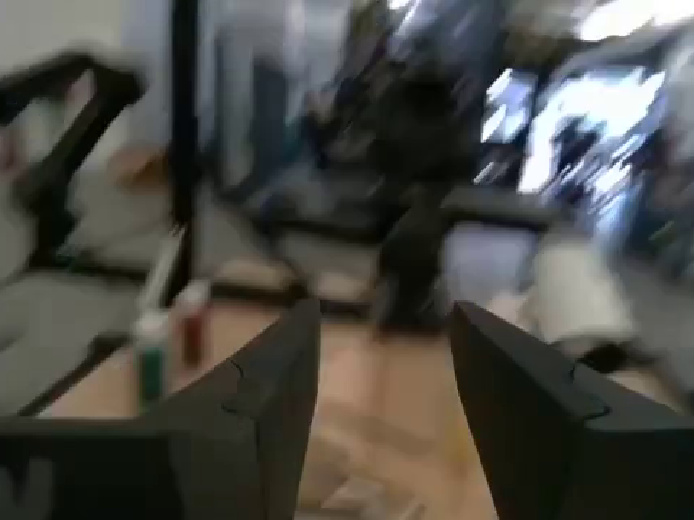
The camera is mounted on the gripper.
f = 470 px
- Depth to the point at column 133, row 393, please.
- The depth is 505 mm.
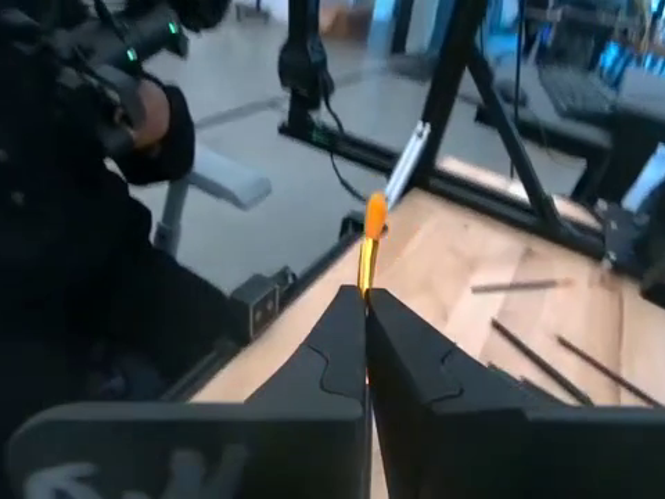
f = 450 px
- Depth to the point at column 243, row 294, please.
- The depth is 410 mm.
